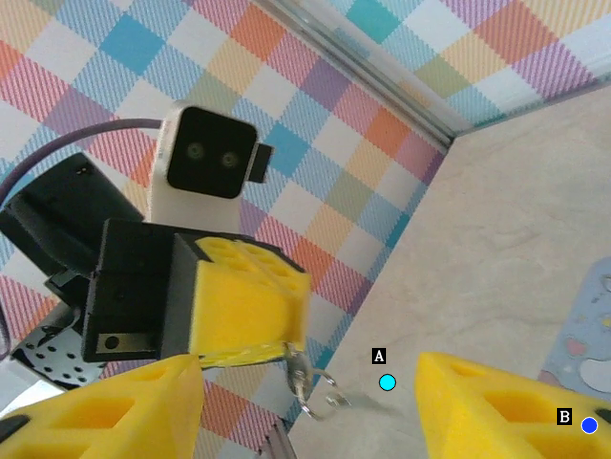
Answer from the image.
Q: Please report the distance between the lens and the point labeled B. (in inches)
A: 2.4 inches
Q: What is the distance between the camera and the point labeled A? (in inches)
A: 21.8 inches
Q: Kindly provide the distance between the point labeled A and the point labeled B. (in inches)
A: 21.2 inches
